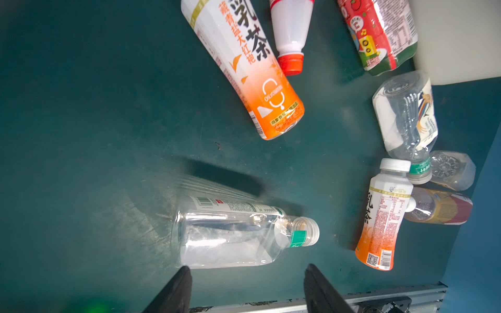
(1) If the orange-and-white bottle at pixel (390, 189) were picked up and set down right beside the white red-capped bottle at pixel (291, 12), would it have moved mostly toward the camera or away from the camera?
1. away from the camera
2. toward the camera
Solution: 2
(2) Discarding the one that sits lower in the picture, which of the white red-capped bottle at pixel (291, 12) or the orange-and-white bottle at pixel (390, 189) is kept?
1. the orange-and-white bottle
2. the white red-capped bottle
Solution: 2
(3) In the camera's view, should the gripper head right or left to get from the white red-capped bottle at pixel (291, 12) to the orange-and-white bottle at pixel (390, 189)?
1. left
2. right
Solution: 2
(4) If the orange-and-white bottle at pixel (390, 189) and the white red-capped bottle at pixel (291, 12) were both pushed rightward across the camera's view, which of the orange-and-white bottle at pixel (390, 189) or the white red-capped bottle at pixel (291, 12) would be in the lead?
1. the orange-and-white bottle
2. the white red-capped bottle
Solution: 1
